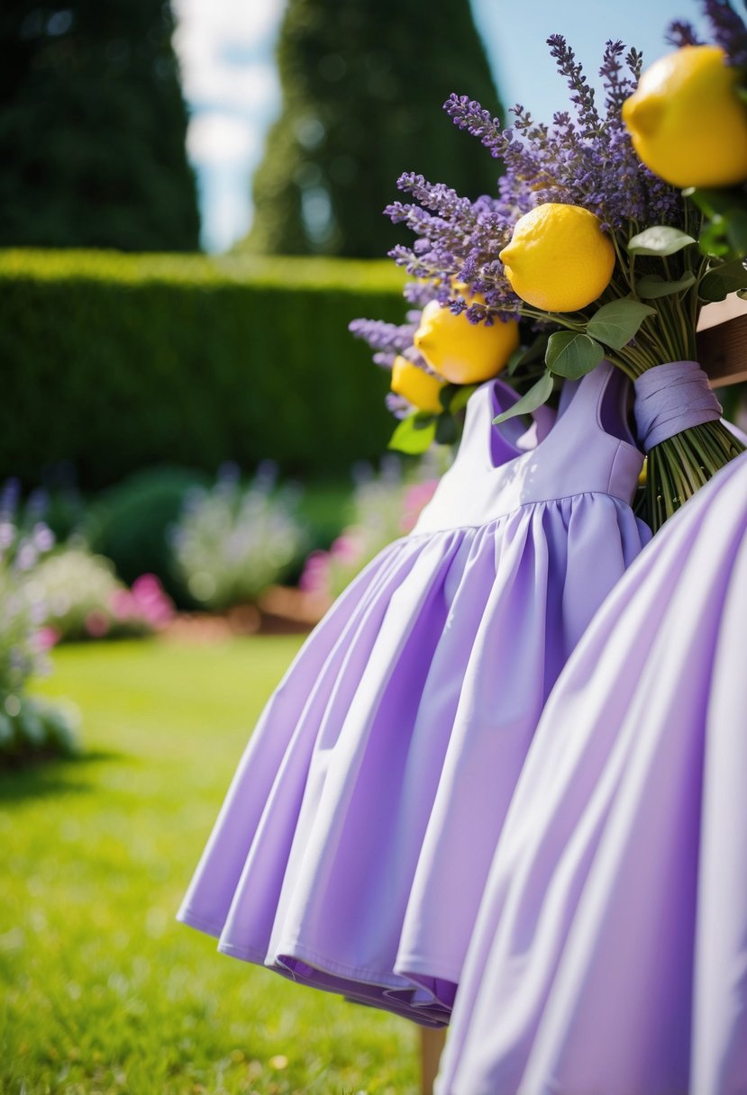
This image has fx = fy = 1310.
Along the camera's viewing axis, the purple lavender sprig located at (390, 339) is one hundred fifteen centimetres out.
Of the lemon located at (559, 257) and point (234, 819), the lower depth value goes to the lemon located at (559, 257).
The camera sees the lavender ribbon wrap at a depth of ninety-one centimetres.
The range from the camera to the lavender dress located at (420, 715) is eighty-nine centimetres.
The vector from the lemon located at (559, 257) to the lavender dress located at (420, 715) has a length of thirty-two centimetres.
The range from the camera to point (443, 938) is eighty-one centimetres.
Measured from the camera, point (644, 583) is seventy-seven centimetres away.
